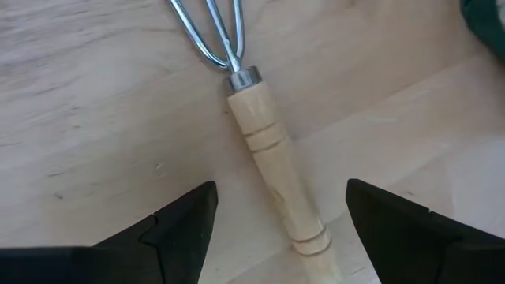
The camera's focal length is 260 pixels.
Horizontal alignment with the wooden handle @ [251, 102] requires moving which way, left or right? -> Easy: left.
